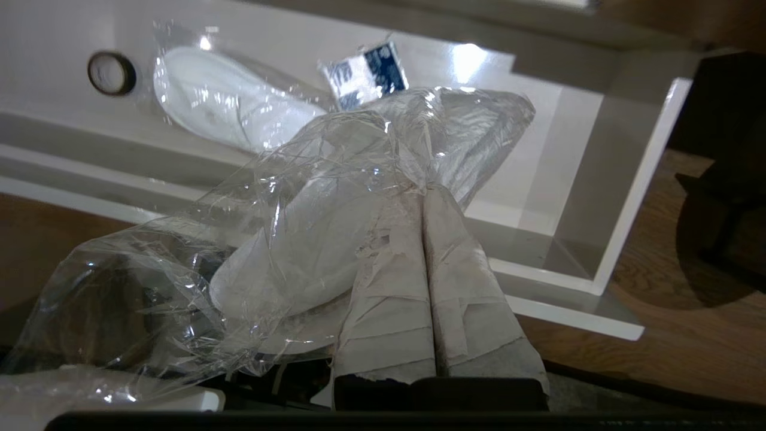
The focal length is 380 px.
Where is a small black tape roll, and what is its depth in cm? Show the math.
Position in the image: (108, 58)
Edge pixels: (88, 73), (136, 73)
Size in pixels = 136 − 88 = 48 px
Actual size ≈ 7.3 cm
Depth = focal length × actual size ÷ size in pixels = 380 × 7.3 ÷ 48 = 57.8 cm
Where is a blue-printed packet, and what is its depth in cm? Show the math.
Position in the image: (365, 76)
Edge pixels: (331, 88), (400, 62)
Size in pixels = √((400 − 331)² + (88 − 62)²) = 74 px
Actual size ≈ 10.3 cm
Depth = focal length × actual size ÷ size in pixels = 380 × 10.3 ÷ 74 = 52.9 cm
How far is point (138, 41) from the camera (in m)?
0.569
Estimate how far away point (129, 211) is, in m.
0.434
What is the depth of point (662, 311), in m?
0.982
